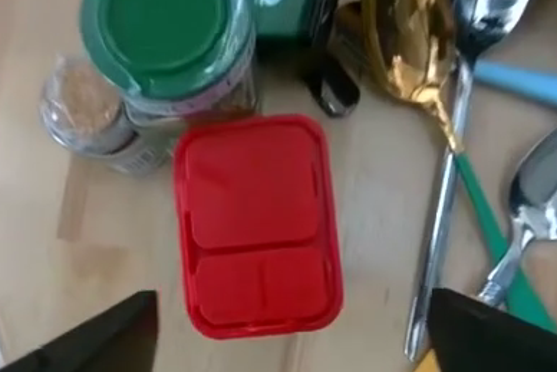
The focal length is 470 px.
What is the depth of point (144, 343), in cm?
10.0
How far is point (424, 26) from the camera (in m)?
0.192
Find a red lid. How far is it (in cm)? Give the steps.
Location: (253, 174)
Edge pixels: (246, 122), (267, 333)
Size in the image = √((267 - 246)² + (333 - 122)²) = 212 px
Real size ≈ 6.3 cm
Distance from the camera = focal length · real size / size in the image = 470 · 6.3 / 212 = 14.0 cm
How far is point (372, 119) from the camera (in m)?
0.216
